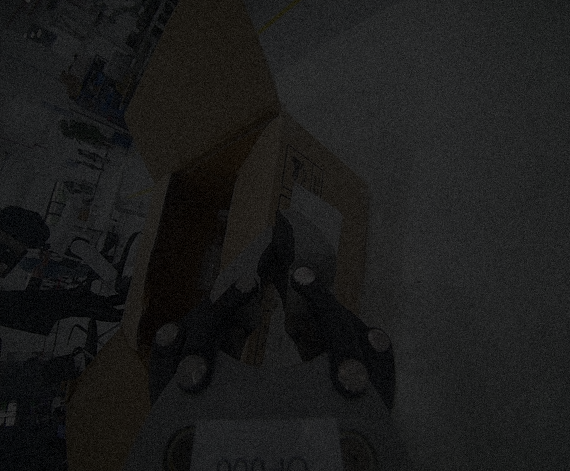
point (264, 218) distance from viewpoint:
14 cm
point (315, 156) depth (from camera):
17 cm
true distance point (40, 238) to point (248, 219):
31 cm
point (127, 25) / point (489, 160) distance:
588 cm
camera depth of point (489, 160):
18 cm
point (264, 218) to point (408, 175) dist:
19 cm
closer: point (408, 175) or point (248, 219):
point (248, 219)
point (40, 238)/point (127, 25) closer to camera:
point (40, 238)
